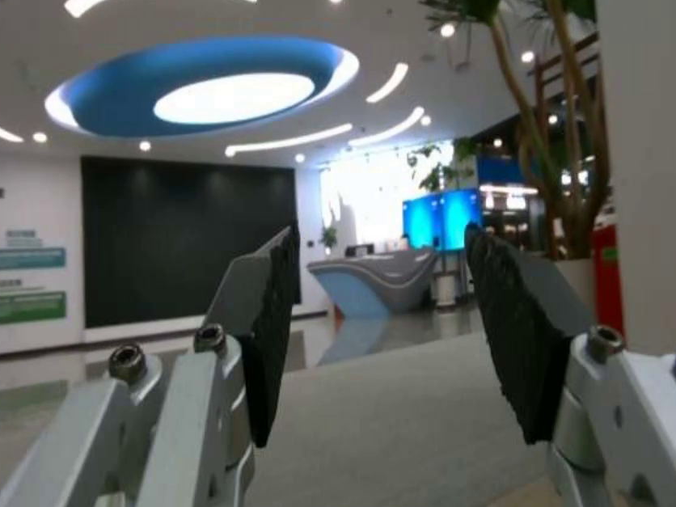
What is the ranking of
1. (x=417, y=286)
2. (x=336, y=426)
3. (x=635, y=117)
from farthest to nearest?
1. (x=417, y=286)
2. (x=336, y=426)
3. (x=635, y=117)

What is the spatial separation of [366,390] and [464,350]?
4.097 ft

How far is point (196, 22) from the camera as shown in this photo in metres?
4.26

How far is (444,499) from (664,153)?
1165mm

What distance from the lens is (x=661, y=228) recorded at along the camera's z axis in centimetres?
133.2

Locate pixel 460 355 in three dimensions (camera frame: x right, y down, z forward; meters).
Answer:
(0.959, 0.597, 3.036)

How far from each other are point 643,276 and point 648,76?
0.53 meters

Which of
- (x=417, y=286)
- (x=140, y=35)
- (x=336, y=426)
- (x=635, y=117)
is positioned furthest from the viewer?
(x=417, y=286)

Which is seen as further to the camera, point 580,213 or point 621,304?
point 580,213

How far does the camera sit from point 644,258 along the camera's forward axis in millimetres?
1373

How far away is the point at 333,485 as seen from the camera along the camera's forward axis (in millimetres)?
1261

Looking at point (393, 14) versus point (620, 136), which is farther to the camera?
point (393, 14)

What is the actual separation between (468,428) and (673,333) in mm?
752

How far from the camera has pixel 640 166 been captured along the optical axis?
139.0 centimetres

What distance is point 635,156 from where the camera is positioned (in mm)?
1402

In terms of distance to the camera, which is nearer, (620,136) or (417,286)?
(620,136)

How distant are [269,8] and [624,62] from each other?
3634 mm

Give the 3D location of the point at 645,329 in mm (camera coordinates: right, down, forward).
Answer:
(1111, 206, 1370)

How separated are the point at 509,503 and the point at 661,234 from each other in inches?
36.20

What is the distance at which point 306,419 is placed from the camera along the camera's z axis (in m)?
1.92

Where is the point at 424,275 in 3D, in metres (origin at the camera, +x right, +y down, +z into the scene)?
(1.561, 0.296, 7.062)

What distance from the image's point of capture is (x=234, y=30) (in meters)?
4.43

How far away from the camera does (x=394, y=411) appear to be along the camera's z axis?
1.90 m
